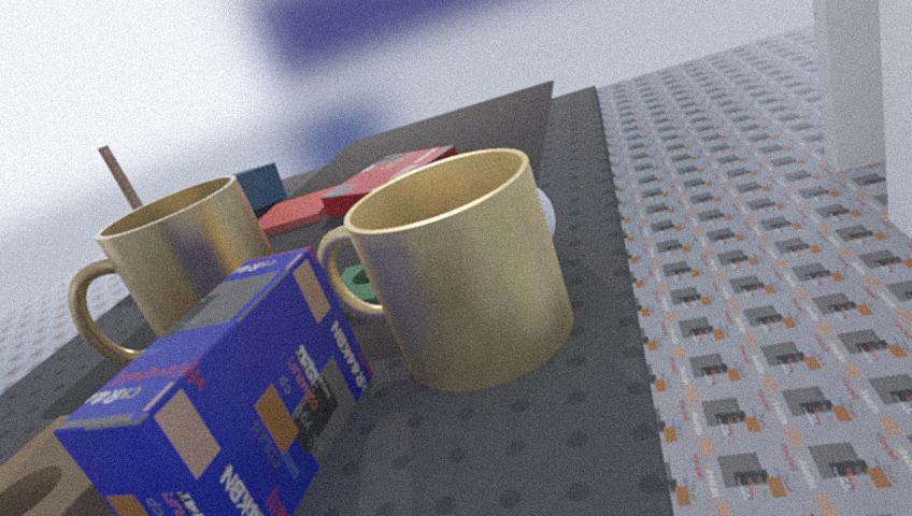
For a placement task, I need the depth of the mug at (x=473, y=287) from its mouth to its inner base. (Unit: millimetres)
83
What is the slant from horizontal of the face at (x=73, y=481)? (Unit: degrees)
0
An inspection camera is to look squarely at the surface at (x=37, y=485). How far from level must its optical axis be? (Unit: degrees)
0
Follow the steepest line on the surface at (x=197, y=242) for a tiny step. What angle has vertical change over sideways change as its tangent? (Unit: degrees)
90
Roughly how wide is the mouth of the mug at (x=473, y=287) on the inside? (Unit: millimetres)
88
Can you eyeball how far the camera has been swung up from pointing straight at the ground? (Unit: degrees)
67
